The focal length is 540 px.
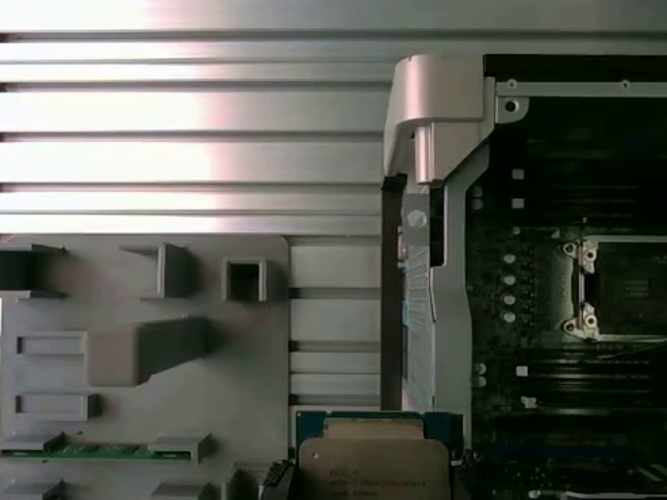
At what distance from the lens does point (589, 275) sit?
0.373 meters

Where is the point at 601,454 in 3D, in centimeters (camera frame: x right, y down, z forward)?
(18.1, 13.8, 35.0)

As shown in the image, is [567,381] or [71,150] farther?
[71,150]

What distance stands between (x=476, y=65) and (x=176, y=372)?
0.295 m

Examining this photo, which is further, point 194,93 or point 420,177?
point 194,93

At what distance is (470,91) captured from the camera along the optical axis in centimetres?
23.7

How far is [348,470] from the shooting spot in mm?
150

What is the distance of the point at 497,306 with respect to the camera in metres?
0.376

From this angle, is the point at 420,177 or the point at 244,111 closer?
the point at 420,177

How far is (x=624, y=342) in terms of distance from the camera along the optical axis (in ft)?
1.211

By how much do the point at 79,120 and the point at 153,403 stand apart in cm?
22.6

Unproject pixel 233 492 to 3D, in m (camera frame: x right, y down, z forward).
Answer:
(-0.068, 0.165, 0.357)

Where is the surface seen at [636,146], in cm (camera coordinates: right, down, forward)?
(19.9, -6.8, 34.9)

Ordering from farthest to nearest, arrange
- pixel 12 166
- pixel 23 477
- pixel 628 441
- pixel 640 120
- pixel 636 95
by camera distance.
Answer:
pixel 12 166
pixel 23 477
pixel 628 441
pixel 640 120
pixel 636 95

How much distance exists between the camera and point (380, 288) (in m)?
0.400

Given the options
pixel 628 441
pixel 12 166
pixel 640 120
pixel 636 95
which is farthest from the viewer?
pixel 12 166

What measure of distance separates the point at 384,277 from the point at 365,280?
22 mm

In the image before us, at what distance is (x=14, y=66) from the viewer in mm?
430

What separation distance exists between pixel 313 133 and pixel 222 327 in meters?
0.162

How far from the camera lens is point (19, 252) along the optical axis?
0.391 meters

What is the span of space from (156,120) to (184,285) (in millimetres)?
131

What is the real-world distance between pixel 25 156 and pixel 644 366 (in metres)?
0.488

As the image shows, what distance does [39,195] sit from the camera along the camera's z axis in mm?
419
